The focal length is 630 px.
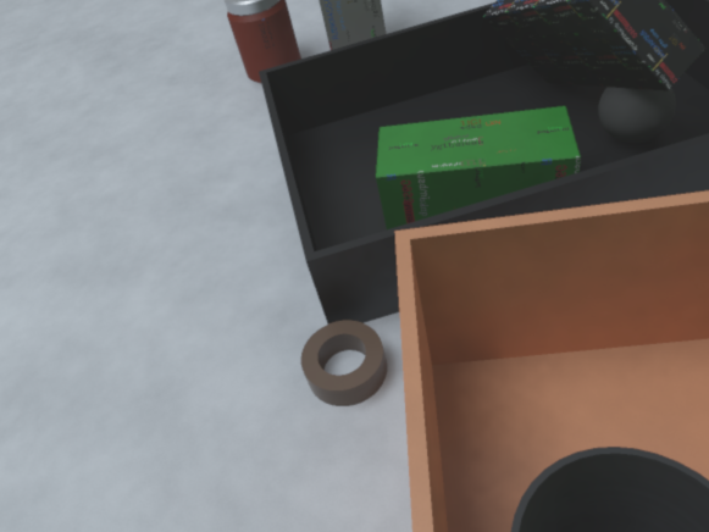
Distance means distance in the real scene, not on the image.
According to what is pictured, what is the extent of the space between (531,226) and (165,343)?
0.287 m

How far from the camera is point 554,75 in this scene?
569mm

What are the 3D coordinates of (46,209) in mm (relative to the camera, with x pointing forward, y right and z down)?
(622, -306, -57)

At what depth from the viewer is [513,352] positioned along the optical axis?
40.4cm

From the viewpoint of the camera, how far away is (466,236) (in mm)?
330

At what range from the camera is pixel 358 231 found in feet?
1.686

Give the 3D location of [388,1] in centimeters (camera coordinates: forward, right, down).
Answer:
(79.5, 4.4, -33.8)

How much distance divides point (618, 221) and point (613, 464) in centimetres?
11.9

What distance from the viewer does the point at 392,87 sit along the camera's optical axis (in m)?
0.615

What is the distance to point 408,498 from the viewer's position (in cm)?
36.3

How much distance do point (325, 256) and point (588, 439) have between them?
0.610 ft

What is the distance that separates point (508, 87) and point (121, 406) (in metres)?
0.448

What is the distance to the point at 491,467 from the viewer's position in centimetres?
36.3

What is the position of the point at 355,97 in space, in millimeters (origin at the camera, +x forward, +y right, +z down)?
(614, 1, -166)

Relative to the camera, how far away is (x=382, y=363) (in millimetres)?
409

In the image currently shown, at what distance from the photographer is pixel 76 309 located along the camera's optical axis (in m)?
0.517
